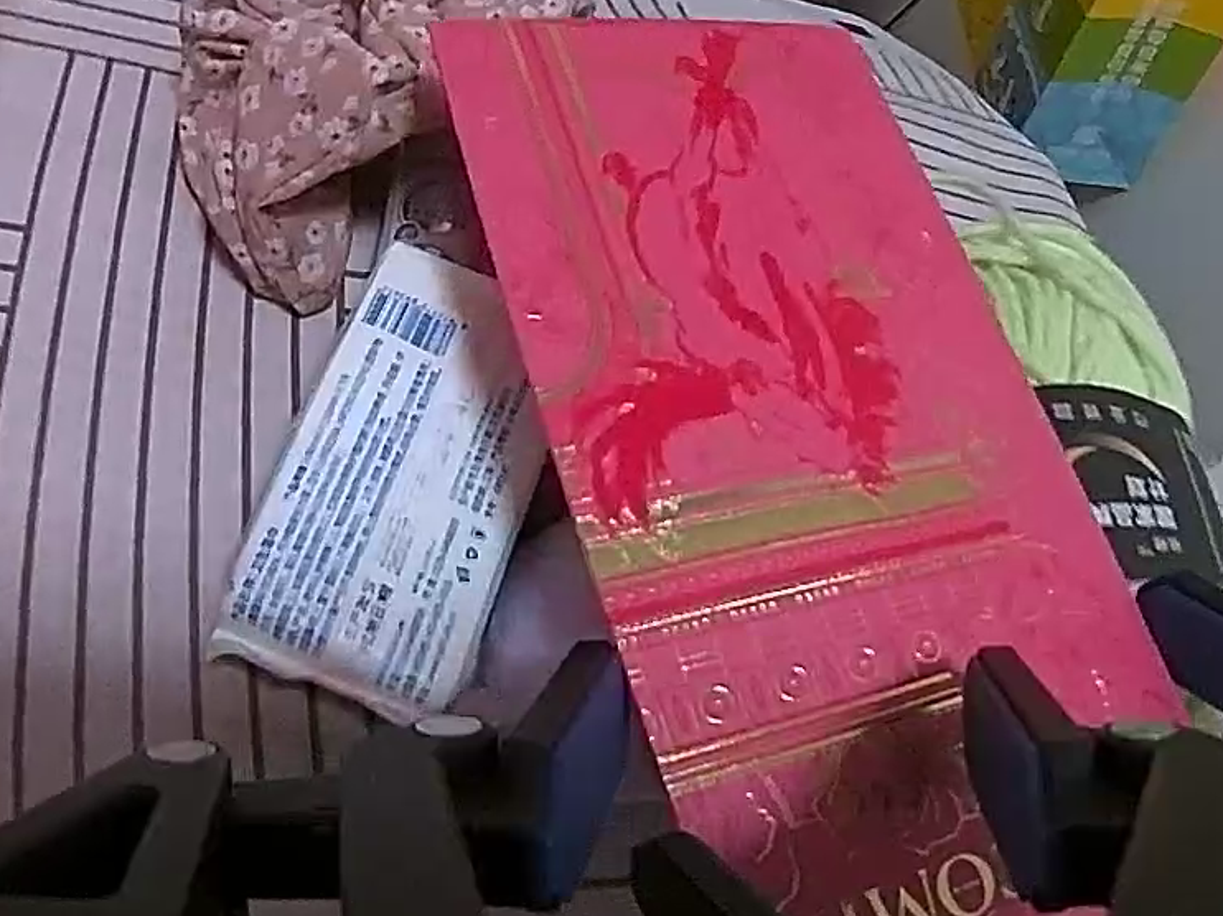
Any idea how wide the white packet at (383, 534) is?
0.040m.
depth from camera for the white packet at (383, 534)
0.187m.
